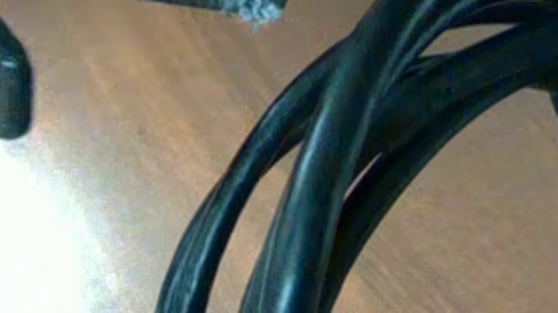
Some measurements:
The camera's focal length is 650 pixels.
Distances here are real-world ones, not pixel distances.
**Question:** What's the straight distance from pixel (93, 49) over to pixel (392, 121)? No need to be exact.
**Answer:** 598 mm

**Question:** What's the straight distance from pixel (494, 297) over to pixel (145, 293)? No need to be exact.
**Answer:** 267 mm

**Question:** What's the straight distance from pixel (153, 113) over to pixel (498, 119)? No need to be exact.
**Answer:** 307 mm

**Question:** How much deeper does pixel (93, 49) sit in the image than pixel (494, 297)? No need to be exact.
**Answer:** 183 mm

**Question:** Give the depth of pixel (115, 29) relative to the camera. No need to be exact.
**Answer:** 671 mm

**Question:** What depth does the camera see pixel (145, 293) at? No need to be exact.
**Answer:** 517 mm

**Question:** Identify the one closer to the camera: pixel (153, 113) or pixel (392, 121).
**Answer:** pixel (392, 121)

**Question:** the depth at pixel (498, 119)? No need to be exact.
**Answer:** 553 mm

